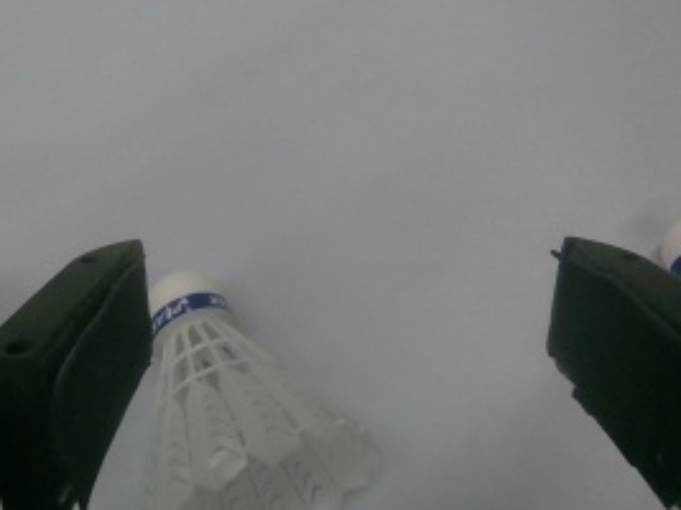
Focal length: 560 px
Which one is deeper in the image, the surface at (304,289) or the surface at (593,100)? the surface at (593,100)
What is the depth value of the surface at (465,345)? 18.9 cm
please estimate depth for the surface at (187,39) 23.4 cm
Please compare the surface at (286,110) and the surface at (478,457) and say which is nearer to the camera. the surface at (478,457)
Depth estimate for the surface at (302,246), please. 19.8 cm
